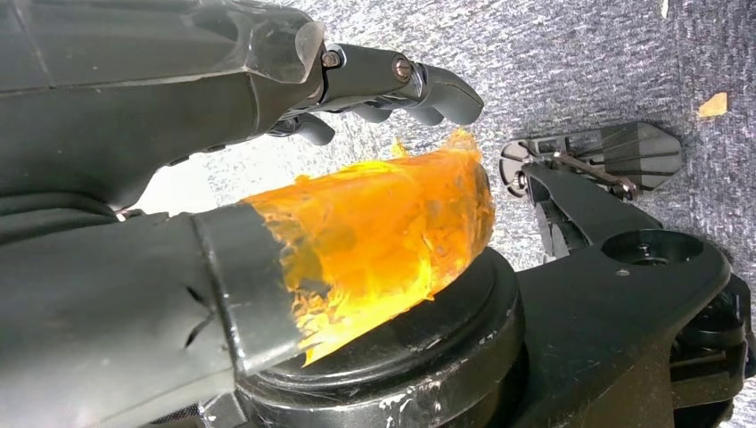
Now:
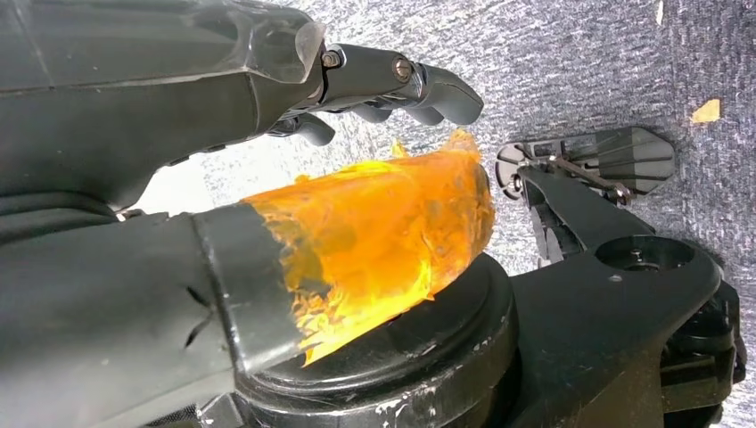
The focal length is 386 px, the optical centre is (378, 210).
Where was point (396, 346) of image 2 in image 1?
[400, 340]
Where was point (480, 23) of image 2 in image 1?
[482, 20]
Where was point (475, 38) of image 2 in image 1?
[478, 35]
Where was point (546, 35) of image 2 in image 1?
[549, 30]
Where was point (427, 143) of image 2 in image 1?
[430, 141]
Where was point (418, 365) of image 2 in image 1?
[423, 359]
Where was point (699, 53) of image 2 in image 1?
[705, 47]
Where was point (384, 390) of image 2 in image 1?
[388, 385]
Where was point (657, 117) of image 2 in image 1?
[663, 111]
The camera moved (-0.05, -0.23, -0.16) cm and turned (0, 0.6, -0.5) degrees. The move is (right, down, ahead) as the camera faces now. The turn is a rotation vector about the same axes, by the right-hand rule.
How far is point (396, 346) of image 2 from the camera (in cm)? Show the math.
Same point in image 1: (400, 340)
Lens distortion: small
With the camera's turn undone = (400, 340) rotated by (0, -0.6, 0.5) degrees = (395, 340)
Parallax in y = 340 - 346 = -6 px, too small to triangulate
Estimated depth ≈ 11.3 cm
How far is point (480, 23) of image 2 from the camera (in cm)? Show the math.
Same point in image 1: (482, 20)
Lens distortion: small
With the camera's turn undone = (482, 20) rotated by (0, -0.6, 0.5) degrees = (479, 21)
Parallax in y = 21 - 23 = -2 px, too small to triangulate
Estimated depth ≈ 57.6 cm
